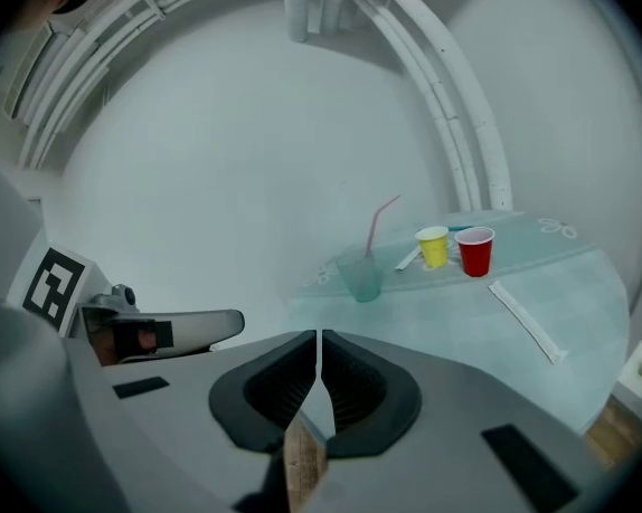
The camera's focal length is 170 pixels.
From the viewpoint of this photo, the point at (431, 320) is 23.2 cm away.
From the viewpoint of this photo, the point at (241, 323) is 14.3 cm away.
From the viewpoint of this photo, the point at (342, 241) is 88.9 cm away.
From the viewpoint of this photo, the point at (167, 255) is 85.2 cm away.
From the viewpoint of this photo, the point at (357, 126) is 74.3 cm away.
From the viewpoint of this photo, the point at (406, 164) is 79.6 cm away.
